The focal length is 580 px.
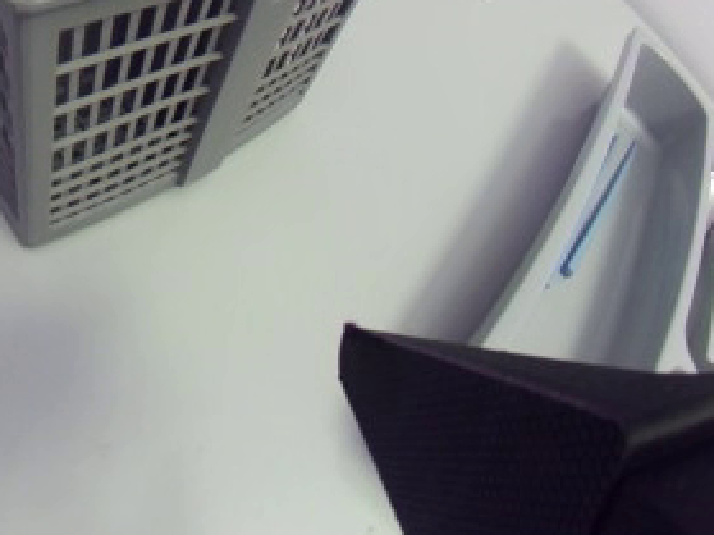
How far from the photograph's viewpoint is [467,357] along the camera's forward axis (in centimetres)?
8.1

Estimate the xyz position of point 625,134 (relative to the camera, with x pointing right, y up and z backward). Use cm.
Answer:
(21.0, 8.9, -40.2)

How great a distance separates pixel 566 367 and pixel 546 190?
0.269m

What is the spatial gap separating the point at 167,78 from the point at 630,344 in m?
0.248

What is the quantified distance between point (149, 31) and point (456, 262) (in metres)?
0.181

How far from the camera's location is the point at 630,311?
29.6cm

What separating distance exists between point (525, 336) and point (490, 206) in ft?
0.228

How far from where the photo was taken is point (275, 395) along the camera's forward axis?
0.202 metres

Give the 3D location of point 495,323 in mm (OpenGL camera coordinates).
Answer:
(52, -21, -213)

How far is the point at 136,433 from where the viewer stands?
175 millimetres

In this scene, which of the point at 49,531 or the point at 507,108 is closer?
the point at 49,531

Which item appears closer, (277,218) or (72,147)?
(72,147)

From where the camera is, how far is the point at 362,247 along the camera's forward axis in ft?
0.809

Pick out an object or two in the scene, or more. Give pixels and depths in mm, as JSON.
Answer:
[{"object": "organizer", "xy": [653, 247], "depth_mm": 326}]

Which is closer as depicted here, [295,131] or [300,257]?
[300,257]

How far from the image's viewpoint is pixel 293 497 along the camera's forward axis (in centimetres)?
19.1

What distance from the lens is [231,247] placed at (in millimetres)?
219

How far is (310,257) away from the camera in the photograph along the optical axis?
233 millimetres
